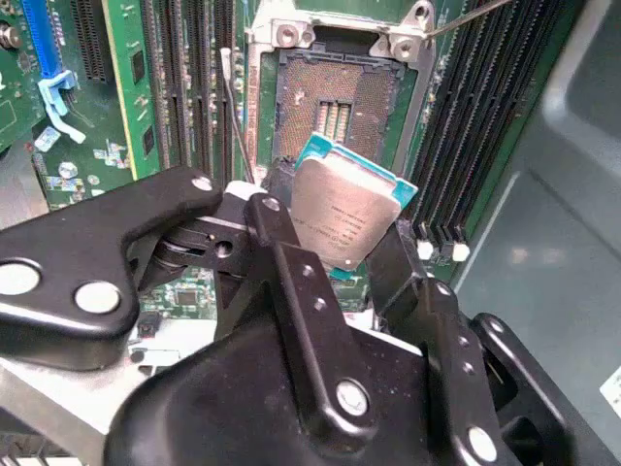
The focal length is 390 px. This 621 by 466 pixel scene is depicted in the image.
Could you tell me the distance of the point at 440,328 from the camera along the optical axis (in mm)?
94

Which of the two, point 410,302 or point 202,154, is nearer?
point 410,302

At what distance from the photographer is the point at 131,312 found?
2.41 inches

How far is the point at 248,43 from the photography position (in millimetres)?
149

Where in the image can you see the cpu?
(344, 208)

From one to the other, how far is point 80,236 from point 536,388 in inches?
4.26

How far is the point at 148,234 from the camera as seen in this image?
0.083m

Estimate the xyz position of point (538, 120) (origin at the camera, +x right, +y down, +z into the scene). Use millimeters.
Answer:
(94, -45, 157)

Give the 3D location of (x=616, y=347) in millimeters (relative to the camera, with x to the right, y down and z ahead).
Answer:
(95, 36, 118)

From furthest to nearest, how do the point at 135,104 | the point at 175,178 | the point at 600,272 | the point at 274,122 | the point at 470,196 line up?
the point at 470,196, the point at 274,122, the point at 135,104, the point at 600,272, the point at 175,178

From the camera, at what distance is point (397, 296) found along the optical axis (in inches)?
4.95

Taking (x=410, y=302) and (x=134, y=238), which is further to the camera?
(x=410, y=302)

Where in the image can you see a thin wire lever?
[236,121]

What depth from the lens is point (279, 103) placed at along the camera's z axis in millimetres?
166

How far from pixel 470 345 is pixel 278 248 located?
0.169 feet

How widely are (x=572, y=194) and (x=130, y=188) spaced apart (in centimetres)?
14.4

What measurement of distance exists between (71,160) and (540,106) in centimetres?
20.1

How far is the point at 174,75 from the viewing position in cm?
15.1

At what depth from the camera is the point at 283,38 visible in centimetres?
15.0
